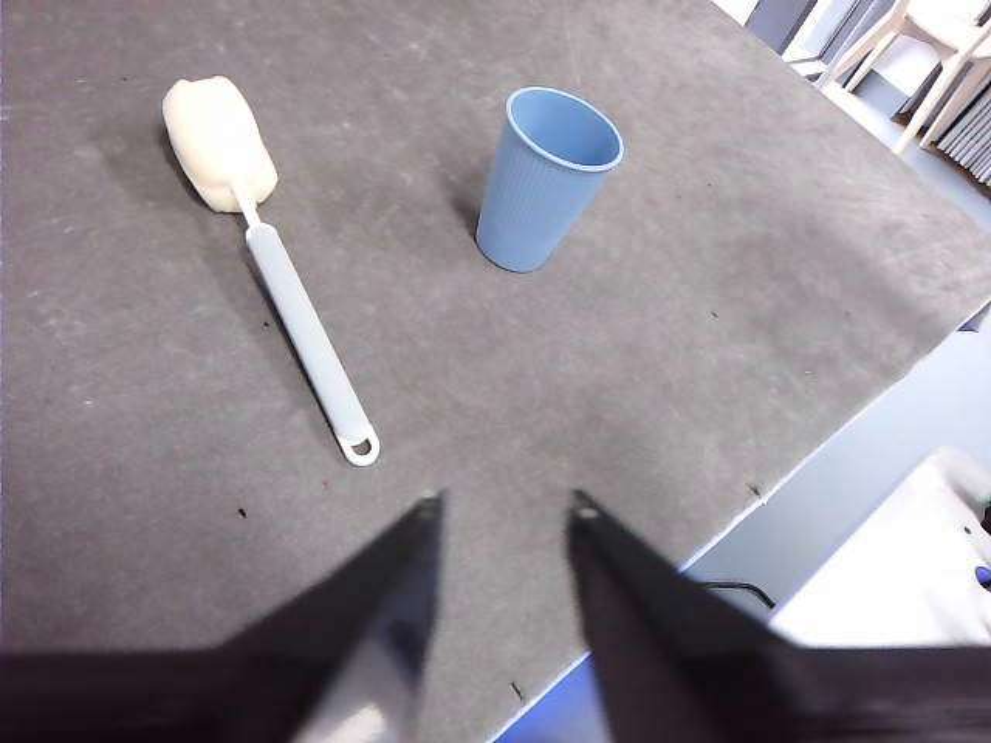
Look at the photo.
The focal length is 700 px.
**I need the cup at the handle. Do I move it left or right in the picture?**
left

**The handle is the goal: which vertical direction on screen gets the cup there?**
down

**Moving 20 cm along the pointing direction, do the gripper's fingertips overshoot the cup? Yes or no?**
no

